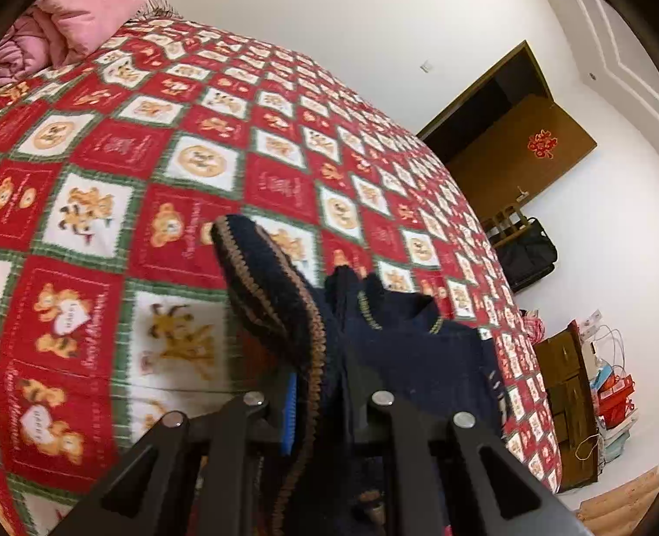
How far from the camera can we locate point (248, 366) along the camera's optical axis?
16.9 cm

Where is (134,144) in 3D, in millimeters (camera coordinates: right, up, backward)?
(-193, 127, -191)

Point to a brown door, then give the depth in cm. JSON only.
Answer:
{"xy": [523, 135], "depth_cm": 189.2}

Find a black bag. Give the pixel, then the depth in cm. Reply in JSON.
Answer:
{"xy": [527, 253], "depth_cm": 173.9}

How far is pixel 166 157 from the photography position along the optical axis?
0.21 metres

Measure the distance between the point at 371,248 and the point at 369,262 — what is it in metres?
0.03

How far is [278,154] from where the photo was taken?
331 mm

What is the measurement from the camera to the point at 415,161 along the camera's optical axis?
0.83 meters

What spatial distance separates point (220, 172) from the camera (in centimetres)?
24.7

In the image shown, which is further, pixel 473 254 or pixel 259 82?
pixel 473 254

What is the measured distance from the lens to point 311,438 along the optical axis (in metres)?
0.08

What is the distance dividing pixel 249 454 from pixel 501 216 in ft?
8.39

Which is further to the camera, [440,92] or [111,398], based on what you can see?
[440,92]

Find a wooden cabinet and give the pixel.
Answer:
[566, 396]

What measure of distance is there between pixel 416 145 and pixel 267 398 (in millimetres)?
1197

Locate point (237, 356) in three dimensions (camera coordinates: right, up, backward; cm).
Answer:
(-6.3, -6.1, -16.8)

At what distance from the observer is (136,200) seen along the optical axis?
0.17m

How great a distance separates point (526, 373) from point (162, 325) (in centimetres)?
81.2

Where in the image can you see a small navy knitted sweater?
(418, 353)

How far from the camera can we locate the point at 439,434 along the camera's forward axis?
60 mm

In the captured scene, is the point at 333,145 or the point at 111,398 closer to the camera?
the point at 111,398
